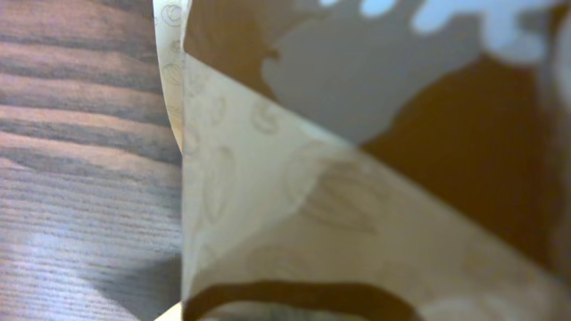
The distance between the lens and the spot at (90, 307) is 11.7 centimeters.
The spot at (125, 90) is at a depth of 9.1 centimeters.
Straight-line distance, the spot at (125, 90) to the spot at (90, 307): 9.1 centimeters.
